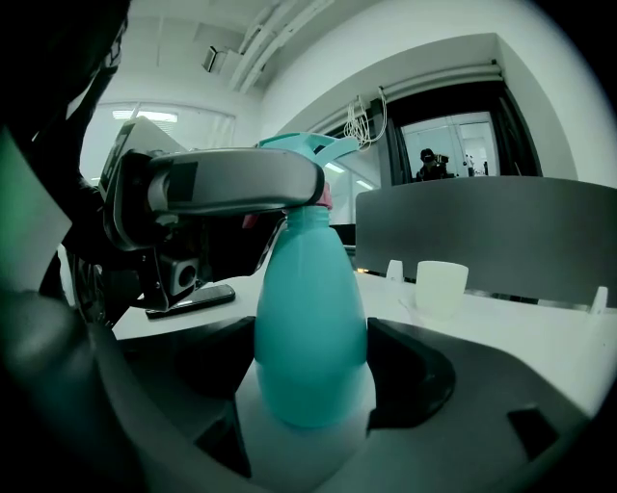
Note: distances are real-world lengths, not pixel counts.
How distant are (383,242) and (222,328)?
402mm

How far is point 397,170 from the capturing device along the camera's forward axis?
26.43 inches

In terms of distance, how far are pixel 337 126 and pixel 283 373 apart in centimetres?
120.7

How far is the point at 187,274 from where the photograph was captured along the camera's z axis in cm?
9.3

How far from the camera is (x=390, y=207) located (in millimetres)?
347

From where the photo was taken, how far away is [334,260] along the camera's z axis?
71 millimetres

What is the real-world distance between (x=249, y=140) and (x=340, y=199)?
4.251 ft

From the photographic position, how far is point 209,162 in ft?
0.159

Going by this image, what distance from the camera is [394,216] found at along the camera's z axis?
34.1 centimetres

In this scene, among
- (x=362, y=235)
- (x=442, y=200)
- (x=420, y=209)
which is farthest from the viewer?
(x=362, y=235)

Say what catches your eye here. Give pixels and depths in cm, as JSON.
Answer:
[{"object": "teal spray bottle", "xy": [310, 318], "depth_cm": 6.1}]

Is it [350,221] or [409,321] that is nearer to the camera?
[409,321]

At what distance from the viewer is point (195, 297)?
225mm

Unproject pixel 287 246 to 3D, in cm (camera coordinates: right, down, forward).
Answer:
(-1.1, 0.0, 7.3)

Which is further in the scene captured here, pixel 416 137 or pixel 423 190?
pixel 416 137

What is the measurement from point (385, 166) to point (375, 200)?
488 mm

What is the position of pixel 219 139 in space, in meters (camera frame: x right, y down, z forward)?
(-1.013, -1.219, 1.251)

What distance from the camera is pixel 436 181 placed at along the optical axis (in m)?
0.249
